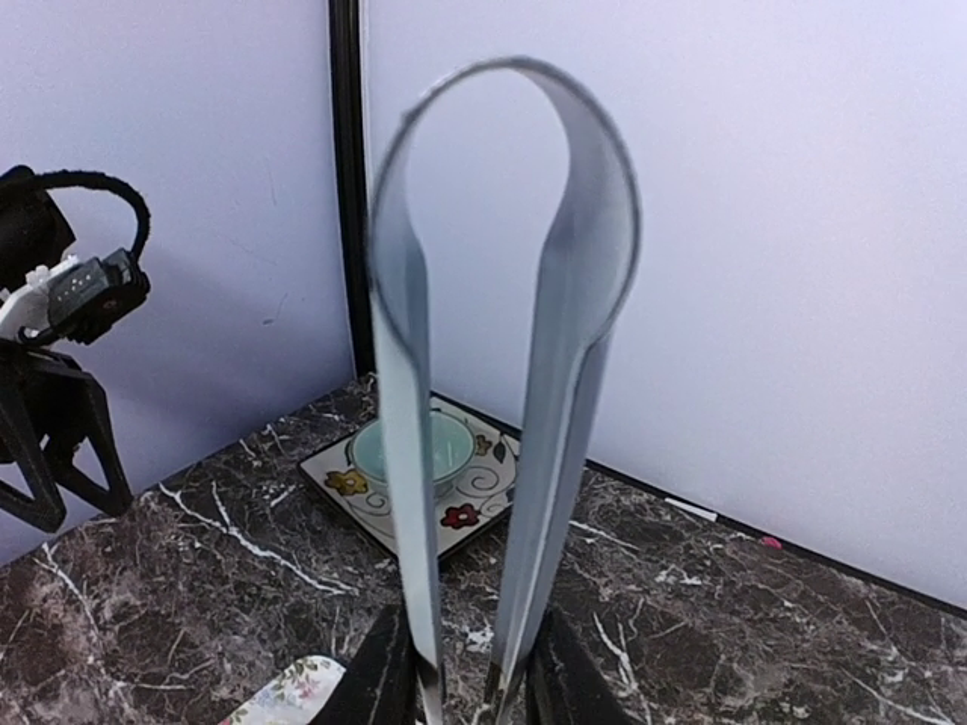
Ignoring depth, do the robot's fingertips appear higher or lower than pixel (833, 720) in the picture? higher
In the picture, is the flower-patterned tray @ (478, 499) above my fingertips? yes
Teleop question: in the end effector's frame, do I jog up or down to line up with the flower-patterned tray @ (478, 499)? down
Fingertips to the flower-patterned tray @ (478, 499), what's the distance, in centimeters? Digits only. 41.7
